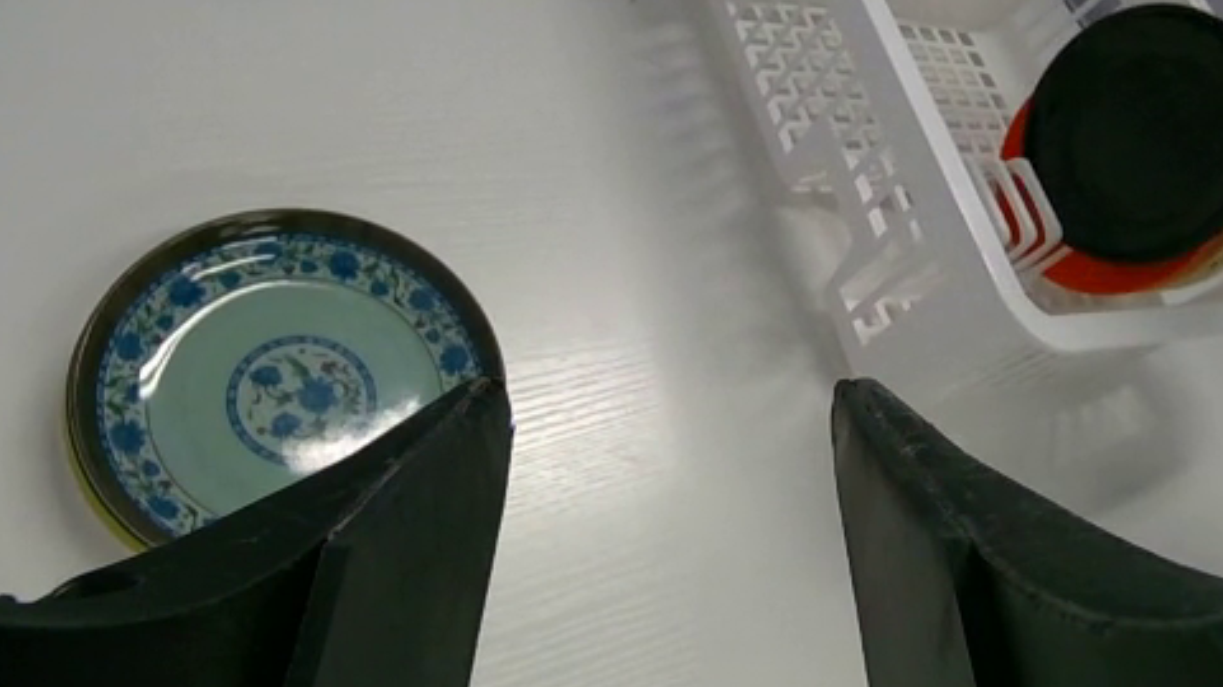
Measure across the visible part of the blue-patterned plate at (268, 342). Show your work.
Physical size ~ 14.4 cm
Edge pixels: (69, 442), (436, 259)
Apparent size = sqrt((436 - 69)**2 + (442 - 259)**2) = 410 px
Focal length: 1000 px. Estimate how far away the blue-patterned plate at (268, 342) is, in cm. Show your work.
Depth = focal length * physical size / apparent size = 1000 * 14.4 / 410 = 35.1 cm
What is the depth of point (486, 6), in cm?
54.4
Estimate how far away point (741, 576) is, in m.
0.442
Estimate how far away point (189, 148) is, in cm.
42.3
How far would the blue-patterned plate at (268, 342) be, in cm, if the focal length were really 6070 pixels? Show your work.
Depth = focal length * physical size / apparent size = 6070 * 14.4 / 410 = 213.2 cm
